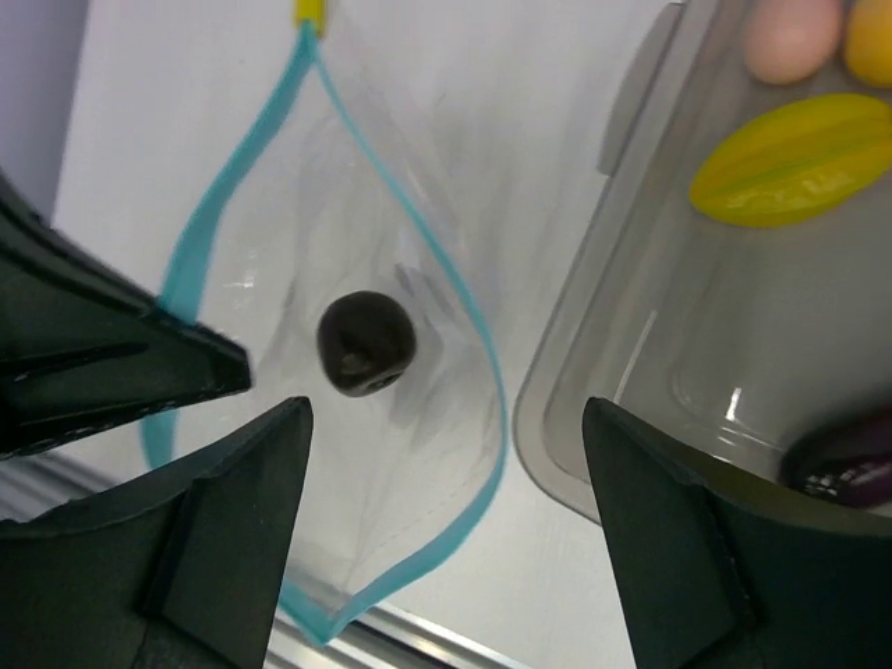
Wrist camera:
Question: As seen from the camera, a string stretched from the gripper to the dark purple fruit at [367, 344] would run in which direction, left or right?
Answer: left

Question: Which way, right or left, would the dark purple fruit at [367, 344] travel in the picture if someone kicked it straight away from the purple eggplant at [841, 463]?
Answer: left

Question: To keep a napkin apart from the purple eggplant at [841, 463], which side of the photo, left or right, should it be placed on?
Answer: left

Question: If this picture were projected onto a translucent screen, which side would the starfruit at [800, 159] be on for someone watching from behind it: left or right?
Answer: left

